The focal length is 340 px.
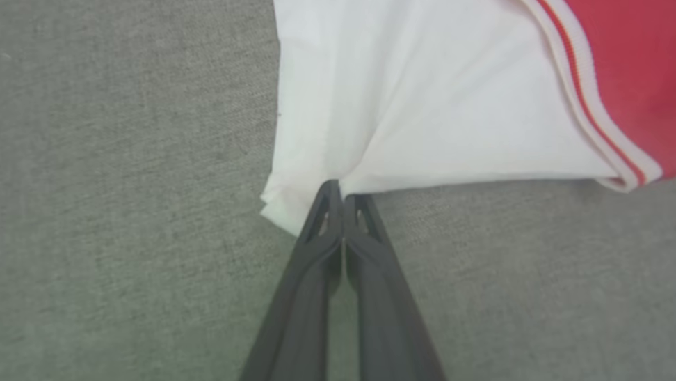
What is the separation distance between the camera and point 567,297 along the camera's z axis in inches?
4.27

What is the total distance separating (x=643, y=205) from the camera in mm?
112

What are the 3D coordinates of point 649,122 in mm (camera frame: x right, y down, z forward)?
(116, -25, 115)

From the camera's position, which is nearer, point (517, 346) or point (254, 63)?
point (517, 346)

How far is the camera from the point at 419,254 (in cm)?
11.3

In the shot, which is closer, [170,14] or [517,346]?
[517,346]

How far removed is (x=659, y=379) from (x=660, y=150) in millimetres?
79

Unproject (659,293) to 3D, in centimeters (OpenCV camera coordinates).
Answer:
(10.9, 3.6, 10.7)

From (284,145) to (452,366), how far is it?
9.1 centimetres

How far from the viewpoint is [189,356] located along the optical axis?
11.2cm

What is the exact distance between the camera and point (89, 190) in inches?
4.88

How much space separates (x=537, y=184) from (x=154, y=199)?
0.439 ft

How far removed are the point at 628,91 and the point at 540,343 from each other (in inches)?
3.88

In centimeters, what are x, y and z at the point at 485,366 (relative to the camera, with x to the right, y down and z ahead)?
(4.6, 5.5, 10.7)

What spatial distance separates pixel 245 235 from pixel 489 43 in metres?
0.117

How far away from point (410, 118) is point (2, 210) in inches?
6.00

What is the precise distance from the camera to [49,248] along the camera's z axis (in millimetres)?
121

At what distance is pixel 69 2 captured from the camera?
0.146 meters

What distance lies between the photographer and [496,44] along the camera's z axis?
0.127 metres

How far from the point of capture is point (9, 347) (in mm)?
116
